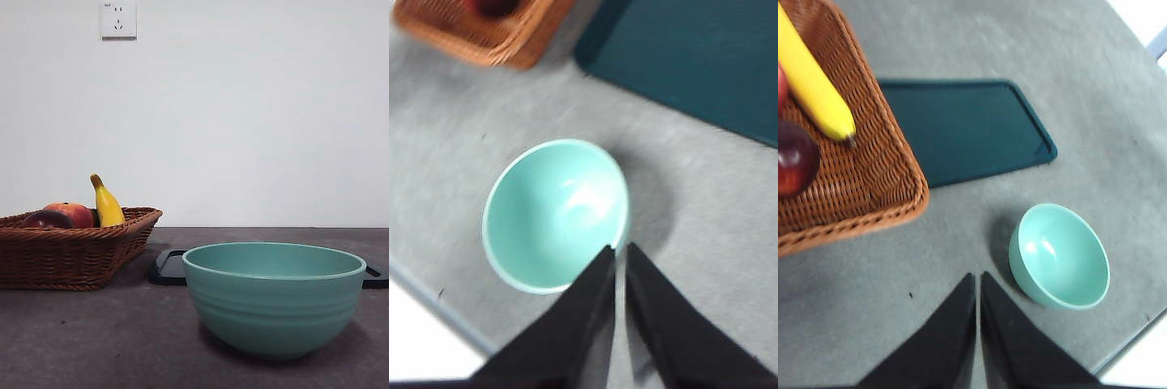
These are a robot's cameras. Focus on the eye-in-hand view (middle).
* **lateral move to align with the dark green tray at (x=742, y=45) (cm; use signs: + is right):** 11.1
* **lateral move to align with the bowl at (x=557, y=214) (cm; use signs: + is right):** -5.4
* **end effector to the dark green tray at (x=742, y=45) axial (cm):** 30.2
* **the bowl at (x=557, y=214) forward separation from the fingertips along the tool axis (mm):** 242
